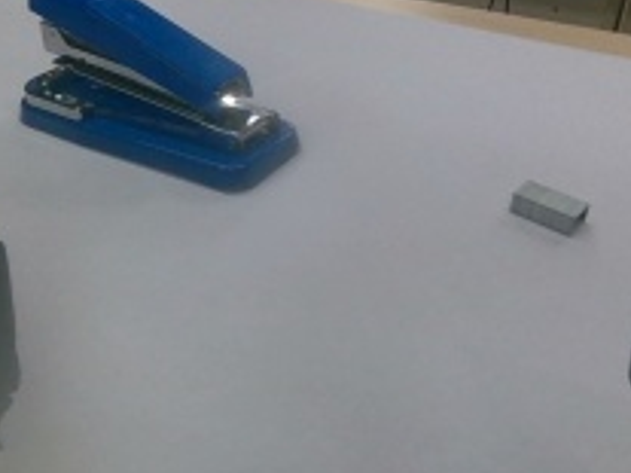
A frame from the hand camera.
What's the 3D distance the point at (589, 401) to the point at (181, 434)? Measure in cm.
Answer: 10.8
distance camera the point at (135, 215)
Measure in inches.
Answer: 9.7
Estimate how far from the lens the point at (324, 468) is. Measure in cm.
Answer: 16.4
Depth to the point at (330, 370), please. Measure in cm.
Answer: 18.8
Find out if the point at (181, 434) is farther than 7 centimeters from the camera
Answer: yep
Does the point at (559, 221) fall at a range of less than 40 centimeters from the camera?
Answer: yep
